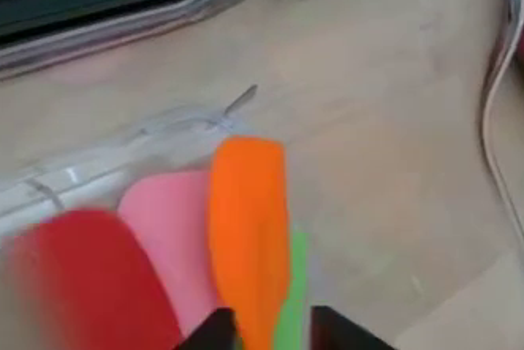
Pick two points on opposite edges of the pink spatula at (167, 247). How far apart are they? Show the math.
Actual size ≈ 4.6 cm
Edge pixels: (161, 173), (173, 309)
Size in the image = √((173 − 161)² + (309 − 173)²) = 137 px
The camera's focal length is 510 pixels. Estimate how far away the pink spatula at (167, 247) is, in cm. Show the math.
Distance from the camera = focal length × actual size ÷ size in the image = 510 × 4.6 ÷ 137 = 17.1 cm
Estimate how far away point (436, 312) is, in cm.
23.0
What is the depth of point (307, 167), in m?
0.208
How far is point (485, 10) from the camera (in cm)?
26.2
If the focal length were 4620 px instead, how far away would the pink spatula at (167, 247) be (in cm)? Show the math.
Distance from the camera = focal length × actual size ÷ size in the image = 4620 × 4.6 ÷ 137 = 155.1 cm
